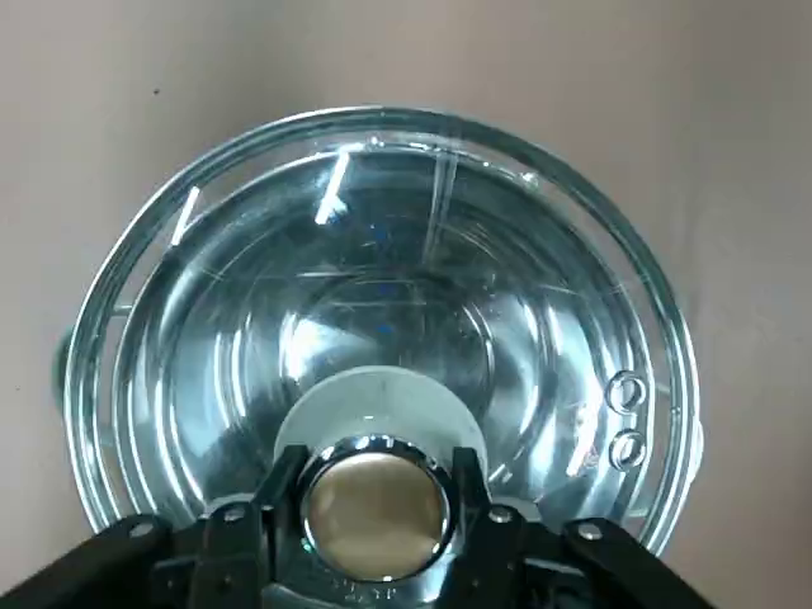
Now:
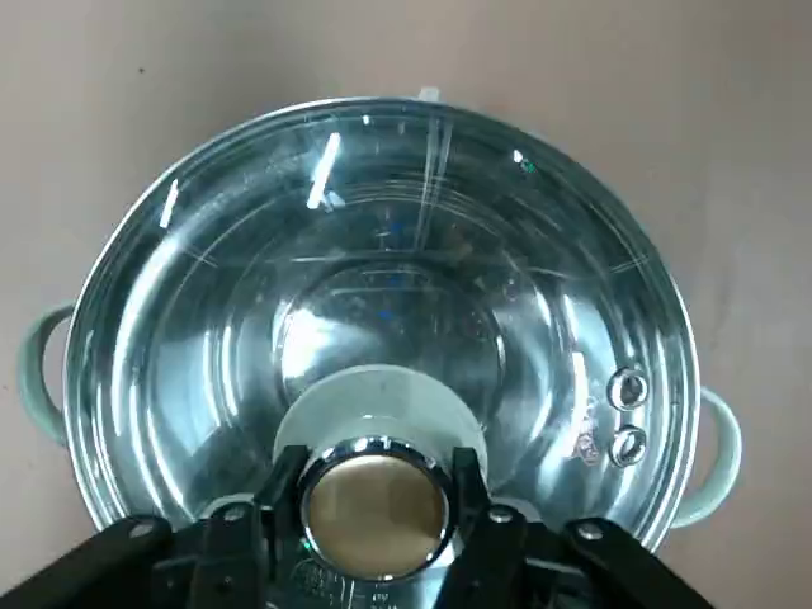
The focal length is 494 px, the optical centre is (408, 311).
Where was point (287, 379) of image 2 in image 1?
[292, 381]
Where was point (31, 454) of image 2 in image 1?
[40, 454]
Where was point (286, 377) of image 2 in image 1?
[291, 379]
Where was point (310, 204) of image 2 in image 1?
[318, 220]
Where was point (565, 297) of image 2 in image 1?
[548, 308]
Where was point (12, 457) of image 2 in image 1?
[22, 457]
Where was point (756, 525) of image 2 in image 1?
[723, 519]
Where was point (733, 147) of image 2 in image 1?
[701, 172]
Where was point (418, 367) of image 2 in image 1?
[417, 370]
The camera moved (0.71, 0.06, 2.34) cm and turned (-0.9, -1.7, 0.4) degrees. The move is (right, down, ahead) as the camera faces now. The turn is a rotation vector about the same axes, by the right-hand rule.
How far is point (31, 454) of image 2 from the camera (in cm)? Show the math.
Same point in image 1: (40, 454)
Lens distortion: small
Without the rotation = (40, 454) rotated by (0.9, 1.7, -0.4) degrees = (65, 445)
Disparity in x = 65 - 31 = 34 px
Pixels from centre = 65 - 408 = -343 px
Depth = (focal length * move right - pixels from centre * move ahead) / disparity = (494 * 0.71 - (-343) * 2.34) / 34 = (350.74 - (-802.62)) / 34 = 1153.36 / 34 = 33.9 cm
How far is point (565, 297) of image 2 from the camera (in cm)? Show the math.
Same point in image 1: (548, 308)
Lens distortion: small
Without the rotation = (548, 308) rotated by (0.9, 1.7, -0.4) degrees = (564, 299)
Disparity in y = 299 - 297 = 2 px, too small to triangulate
Depth by eye: about 21.7 cm
